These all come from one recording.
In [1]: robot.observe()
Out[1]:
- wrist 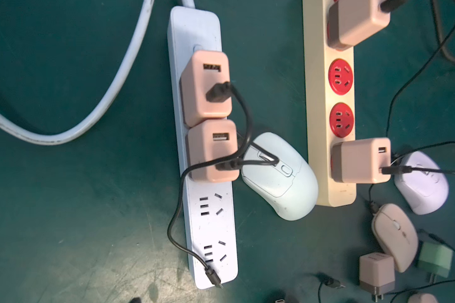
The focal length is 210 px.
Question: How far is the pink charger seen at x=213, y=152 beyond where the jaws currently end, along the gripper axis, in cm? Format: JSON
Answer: {"estimate_cm": 7.2}

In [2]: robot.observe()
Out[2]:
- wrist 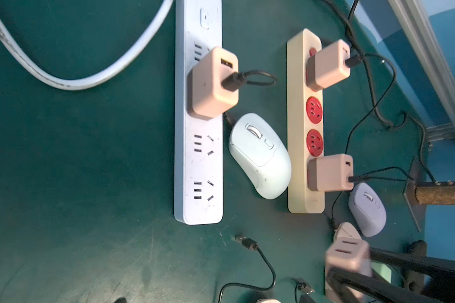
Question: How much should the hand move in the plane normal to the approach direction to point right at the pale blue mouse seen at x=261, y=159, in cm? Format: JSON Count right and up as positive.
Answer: {"right_cm": 5.4, "up_cm": 0.1}

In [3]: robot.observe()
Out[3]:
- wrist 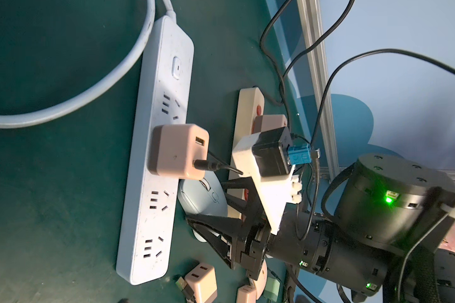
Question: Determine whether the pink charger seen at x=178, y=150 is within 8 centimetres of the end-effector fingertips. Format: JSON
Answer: {"estimate": false}

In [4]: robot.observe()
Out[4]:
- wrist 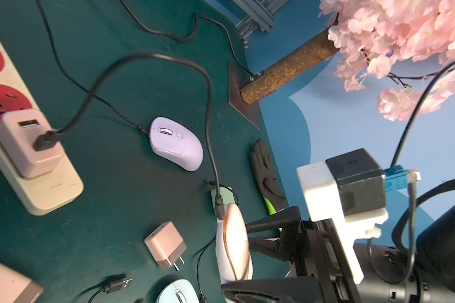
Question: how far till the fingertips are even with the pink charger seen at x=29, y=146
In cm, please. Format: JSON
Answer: {"estimate_cm": 8.7}

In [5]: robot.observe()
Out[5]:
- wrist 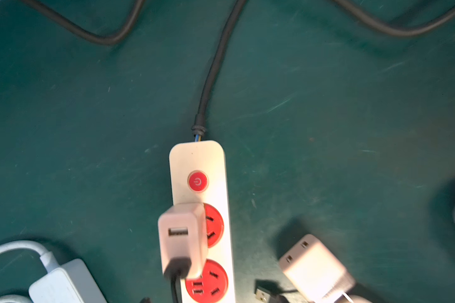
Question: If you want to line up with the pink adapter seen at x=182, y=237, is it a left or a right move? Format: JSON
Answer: {"estimate": "left"}

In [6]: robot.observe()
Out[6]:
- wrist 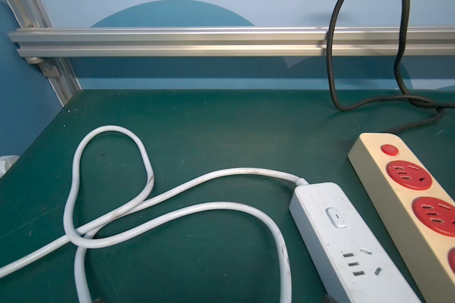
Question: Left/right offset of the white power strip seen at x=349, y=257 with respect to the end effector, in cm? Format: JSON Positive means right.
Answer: {"right_cm": 9.7}

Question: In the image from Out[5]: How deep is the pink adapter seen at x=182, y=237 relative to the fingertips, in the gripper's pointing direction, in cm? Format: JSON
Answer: {"estimate_cm": 3.8}

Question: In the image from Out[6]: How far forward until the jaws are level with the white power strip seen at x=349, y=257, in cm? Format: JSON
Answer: {"estimate_cm": 4.8}

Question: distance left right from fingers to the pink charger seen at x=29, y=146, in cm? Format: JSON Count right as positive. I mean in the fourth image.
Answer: {"right_cm": -13.4}

